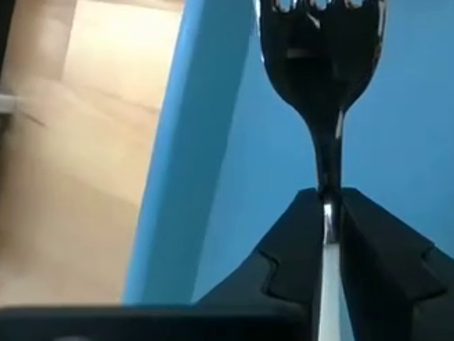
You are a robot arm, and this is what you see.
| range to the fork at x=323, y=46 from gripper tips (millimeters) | 41 |
